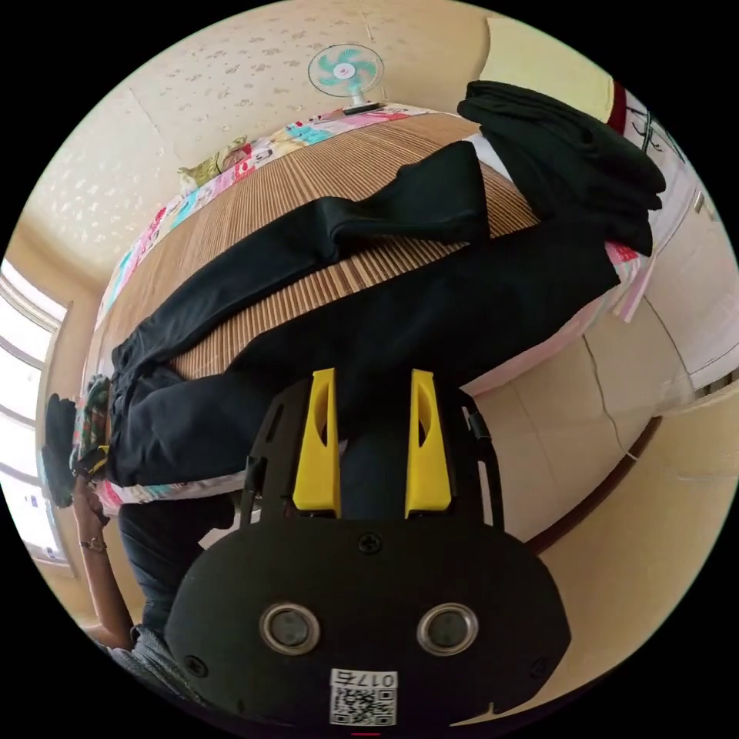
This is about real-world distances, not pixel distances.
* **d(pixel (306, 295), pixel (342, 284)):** 0.05 m
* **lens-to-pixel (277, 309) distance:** 0.26 m
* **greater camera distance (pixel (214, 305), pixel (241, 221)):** Pixel (241, 221)
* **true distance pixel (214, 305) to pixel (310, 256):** 0.17 m
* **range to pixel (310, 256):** 0.26 m
